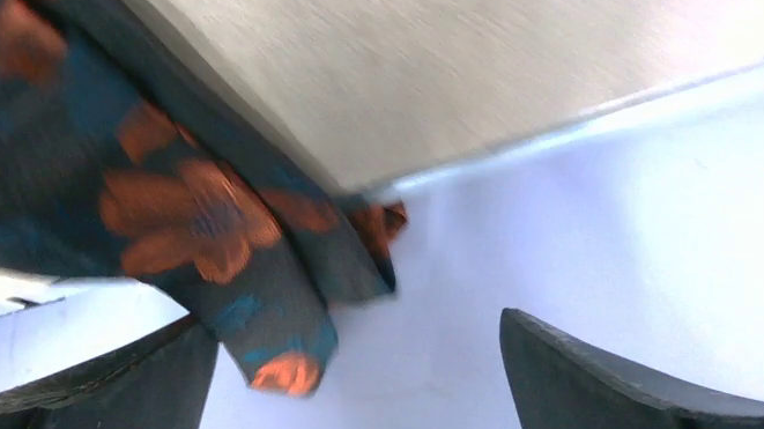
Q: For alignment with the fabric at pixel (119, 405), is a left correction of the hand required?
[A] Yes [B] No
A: A
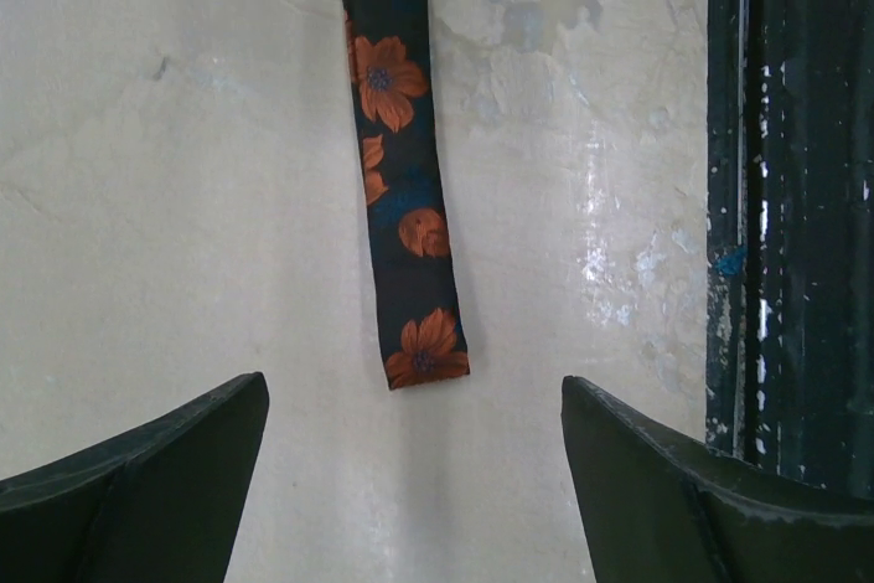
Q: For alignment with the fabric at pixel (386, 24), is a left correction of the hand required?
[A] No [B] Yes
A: B
